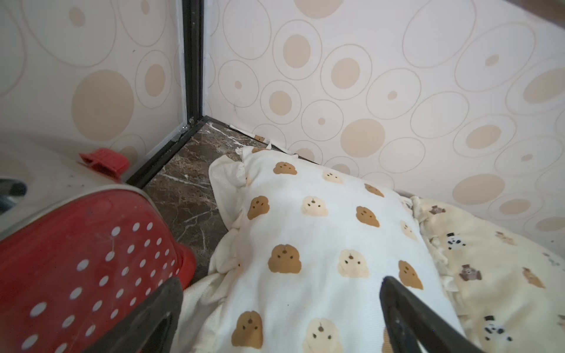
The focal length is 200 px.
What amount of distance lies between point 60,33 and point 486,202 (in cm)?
90.3

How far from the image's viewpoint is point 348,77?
42.7 cm

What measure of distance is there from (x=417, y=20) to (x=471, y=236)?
394 millimetres

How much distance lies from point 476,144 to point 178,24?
700 millimetres

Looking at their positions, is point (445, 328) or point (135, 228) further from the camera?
point (135, 228)

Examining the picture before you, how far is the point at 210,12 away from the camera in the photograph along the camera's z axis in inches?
16.28

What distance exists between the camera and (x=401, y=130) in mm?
472

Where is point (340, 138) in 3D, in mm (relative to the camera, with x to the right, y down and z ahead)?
(158, -91, 520)

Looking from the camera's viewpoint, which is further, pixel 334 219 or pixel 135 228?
pixel 334 219

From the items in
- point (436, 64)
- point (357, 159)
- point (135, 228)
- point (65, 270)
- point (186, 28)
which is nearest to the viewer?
point (65, 270)

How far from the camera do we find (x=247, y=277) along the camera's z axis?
239mm

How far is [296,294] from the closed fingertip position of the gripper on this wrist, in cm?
14.6

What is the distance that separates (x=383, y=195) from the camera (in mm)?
360

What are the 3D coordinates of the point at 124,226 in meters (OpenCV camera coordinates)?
(-0.118, 0.036, 0.149)

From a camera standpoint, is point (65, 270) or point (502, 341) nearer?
point (65, 270)

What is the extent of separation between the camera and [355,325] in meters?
0.206

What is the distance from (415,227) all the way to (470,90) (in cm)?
28.4

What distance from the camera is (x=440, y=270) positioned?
378 millimetres

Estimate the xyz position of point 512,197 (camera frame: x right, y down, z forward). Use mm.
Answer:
(604, 54, 515)

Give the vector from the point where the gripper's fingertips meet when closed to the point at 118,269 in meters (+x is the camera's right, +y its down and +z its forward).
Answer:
(-0.125, 0.017, 0.056)

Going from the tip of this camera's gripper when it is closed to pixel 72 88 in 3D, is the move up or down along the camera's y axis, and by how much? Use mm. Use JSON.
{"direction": "up", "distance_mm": 156}

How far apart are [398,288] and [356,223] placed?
0.684 feet

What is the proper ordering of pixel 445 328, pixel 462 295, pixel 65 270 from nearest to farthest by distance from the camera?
pixel 445 328
pixel 65 270
pixel 462 295

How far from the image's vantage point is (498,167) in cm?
47.7

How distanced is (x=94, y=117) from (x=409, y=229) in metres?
0.520

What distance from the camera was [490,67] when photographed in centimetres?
36.3

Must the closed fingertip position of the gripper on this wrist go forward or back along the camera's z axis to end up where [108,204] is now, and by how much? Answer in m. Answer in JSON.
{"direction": "forward", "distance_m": 0.044}
